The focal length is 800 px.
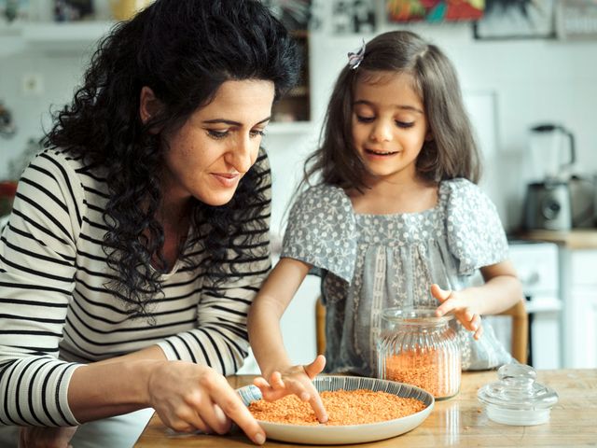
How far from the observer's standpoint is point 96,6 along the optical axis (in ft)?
11.6

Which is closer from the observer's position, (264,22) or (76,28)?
(264,22)

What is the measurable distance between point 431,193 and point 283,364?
1.57 ft

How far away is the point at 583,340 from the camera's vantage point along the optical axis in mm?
3135

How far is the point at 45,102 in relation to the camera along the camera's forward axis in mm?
3602

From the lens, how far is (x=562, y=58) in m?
3.64

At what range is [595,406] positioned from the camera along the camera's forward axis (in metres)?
1.10

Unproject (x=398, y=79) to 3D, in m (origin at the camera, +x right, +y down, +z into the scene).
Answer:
(0.18, -0.26, 1.47)

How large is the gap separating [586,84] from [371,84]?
2.51 metres

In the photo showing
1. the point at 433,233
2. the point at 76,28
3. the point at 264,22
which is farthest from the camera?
the point at 76,28

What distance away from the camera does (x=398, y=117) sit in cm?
146

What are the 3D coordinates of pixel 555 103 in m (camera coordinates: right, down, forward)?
(1.17, -0.55, 3.66)

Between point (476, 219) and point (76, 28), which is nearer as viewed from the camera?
point (476, 219)

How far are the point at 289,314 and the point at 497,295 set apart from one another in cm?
175

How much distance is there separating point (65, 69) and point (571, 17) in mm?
2270

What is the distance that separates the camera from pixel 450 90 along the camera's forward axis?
5.10 ft

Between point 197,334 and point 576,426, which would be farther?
point 197,334

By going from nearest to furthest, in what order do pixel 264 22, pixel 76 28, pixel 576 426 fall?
pixel 576 426
pixel 264 22
pixel 76 28

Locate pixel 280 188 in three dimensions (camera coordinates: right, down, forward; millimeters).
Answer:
(-82, -162, 3625)

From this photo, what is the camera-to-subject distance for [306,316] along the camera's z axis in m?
3.11

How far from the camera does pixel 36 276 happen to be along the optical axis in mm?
1239

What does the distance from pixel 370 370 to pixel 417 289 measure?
0.18m

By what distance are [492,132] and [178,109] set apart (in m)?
2.61
